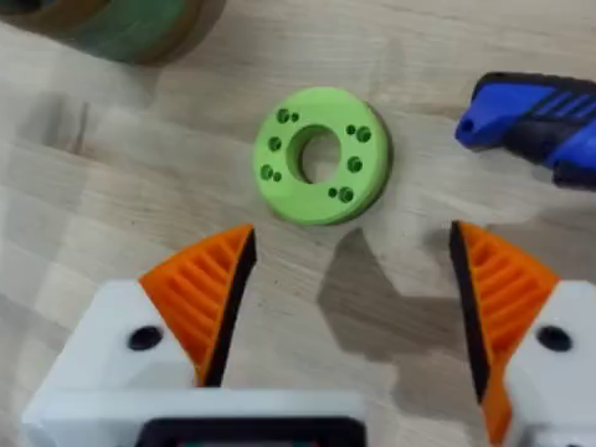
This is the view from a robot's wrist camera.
Input: Check whether the distance from the camera to the green disc at pixel (322,154) is below 7 inches.
Output: No.
Input: Check whether the distance from the camera to the surface at (389,282) is below 30 inches.
Output: Yes.
Input: Check whether the distance from the camera to the surface at (390,153) is below 30 inches.
Output: Yes.
Input: Check whether the distance from the camera to the surface at (419,104) is below 20 inches.
Output: Yes.
Input: Check whether the distance from the camera to the surface at (337,237) is below 30 inches.
Output: Yes.
Input: Check whether the distance from the camera to the surface at (126,55) is below 30 inches.
Output: Yes.
Input: I need to know which is nearer the camera, the surface at (522,168) or the surface at (111,164).
Output: The surface at (522,168).
Input: How far would I have to move to get from the surface at (111,164) to the green disc at pixel (322,154) in a straight line? Use inches.
Output: 7.3 inches.
